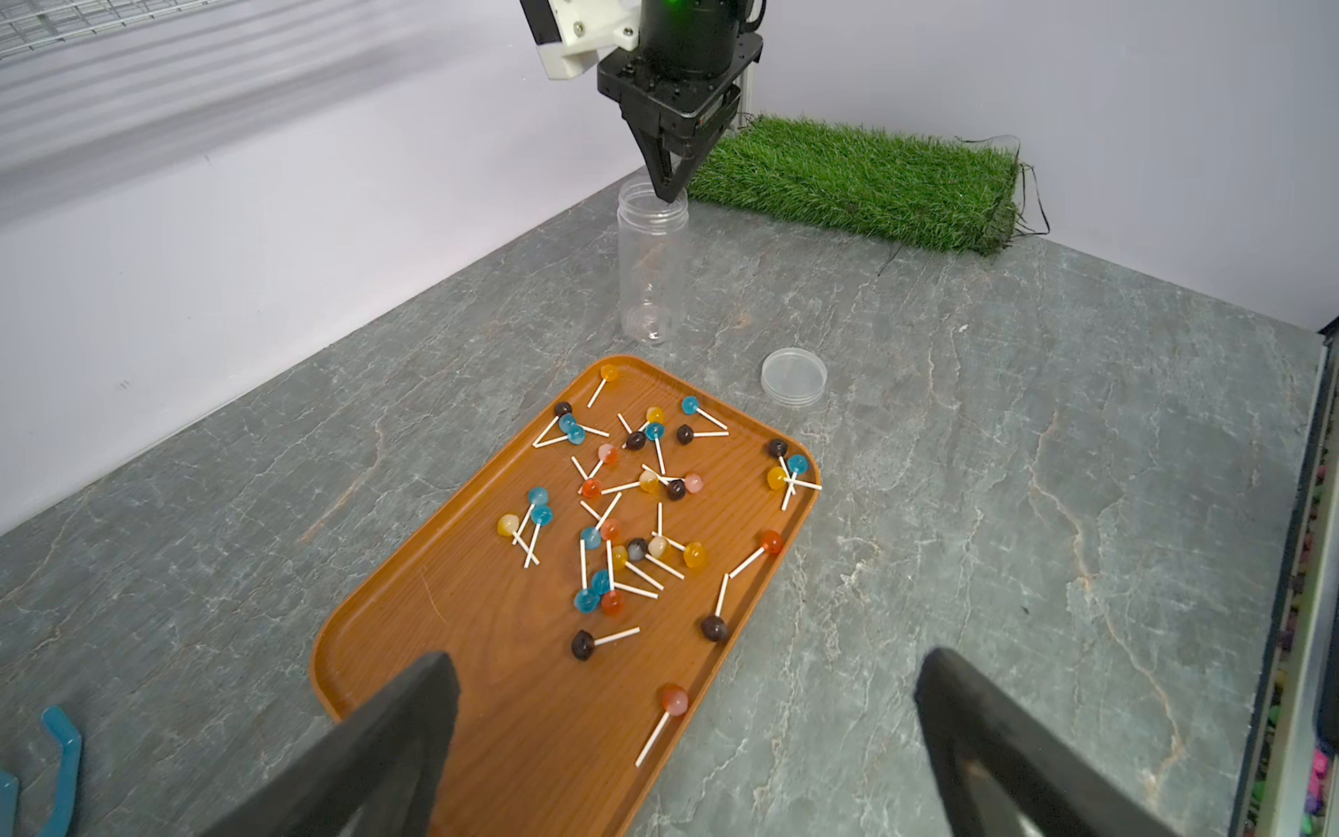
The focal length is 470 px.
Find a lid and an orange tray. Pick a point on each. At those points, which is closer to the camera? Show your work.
Lid: at (792, 367), depth ≈ 41.8 cm
Orange tray: at (555, 722), depth ≈ 26.8 cm
Depths: 26.8 < 41.8
Closer to the camera: orange tray
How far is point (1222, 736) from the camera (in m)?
0.247
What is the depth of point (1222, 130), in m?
0.426
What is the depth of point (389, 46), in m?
0.434
